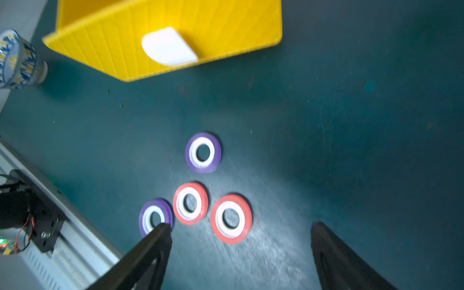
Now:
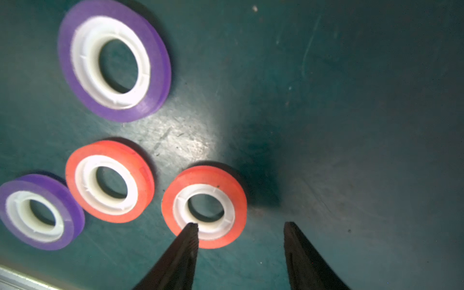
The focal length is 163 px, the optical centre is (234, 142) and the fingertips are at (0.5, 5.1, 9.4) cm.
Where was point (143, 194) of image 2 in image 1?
[203, 209]
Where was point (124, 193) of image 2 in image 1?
[193, 210]
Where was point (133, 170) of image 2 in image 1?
[201, 195]
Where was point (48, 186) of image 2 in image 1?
[163, 204]
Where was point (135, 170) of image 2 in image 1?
[202, 195]
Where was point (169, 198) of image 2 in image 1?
[214, 210]
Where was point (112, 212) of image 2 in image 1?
[186, 218]
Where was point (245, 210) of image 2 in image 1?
[249, 218]
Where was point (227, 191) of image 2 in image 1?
[241, 207]
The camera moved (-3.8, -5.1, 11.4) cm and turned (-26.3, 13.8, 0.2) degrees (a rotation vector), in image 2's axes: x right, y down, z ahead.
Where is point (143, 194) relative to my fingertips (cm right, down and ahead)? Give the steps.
Match in image 1: (203, 209)
Lens distortion: small, but non-square pixels can throw off triangulation
Depth by eye ≈ 10.3 cm
Right of the camera ≈ -5.7 cm
Down from the camera ≈ 3.1 cm
Offset = (right, down, depth) - fingertips = (-5.7, 3.1, 10.3) - (0.5, 5.1, 9.4) = (-6.2, -2.0, 0.9) cm
Between the fingers? no
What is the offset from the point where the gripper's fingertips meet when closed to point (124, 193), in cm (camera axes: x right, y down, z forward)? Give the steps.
Match in image 1: (193, 210)
Lens distortion: small, but non-square pixels can throw off triangulation
Depth by eye ≈ 11.4 cm
Right of the camera ≈ -7.7 cm
Down from the camera ≈ 3.3 cm
Offset = (right, down, depth) - fingertips = (-7.7, 3.3, 11.4) - (0.5, 5.1, 9.4) = (-8.2, -1.8, 2.0) cm
Between the fingers? no
